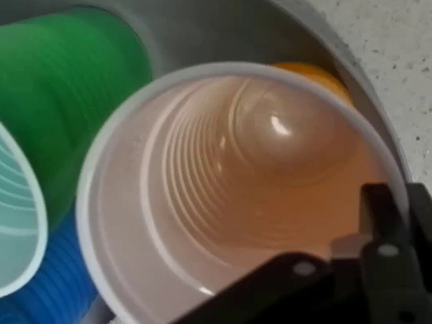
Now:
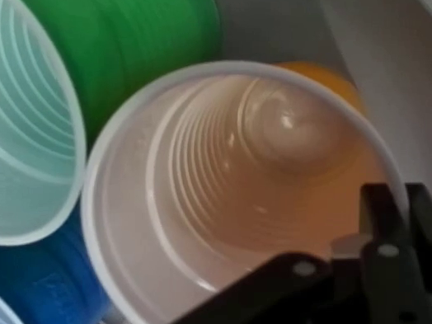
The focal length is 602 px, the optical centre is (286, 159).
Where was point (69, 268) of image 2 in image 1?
[24, 307]
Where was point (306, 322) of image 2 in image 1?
on the gripper
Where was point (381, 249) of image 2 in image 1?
on the gripper
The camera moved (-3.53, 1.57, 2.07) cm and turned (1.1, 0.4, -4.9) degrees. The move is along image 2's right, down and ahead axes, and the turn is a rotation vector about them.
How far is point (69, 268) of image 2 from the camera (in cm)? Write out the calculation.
In image 1: (24, 307)
Lens distortion: small
Corrected for the turn = (24, 307) rotated by (-1.1, -0.4, 4.9) degrees = (5, 296)
Disparity in x = 5 - 69 = -64 px
Pixels from centre = 5 - 286 = -281 px
Depth = (focal length * move right - pixels from centre * move ahead) / disparity = (602 * (-3.53) - (-281) * 2.07) / (-64) = (-2125.06 - (-581.67)) / (-64) = -1543.39 / (-64) = 24.1 cm
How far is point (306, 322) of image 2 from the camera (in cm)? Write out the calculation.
In image 1: it moves with the camera, so can't triangulate
Depth: about 11.6 cm
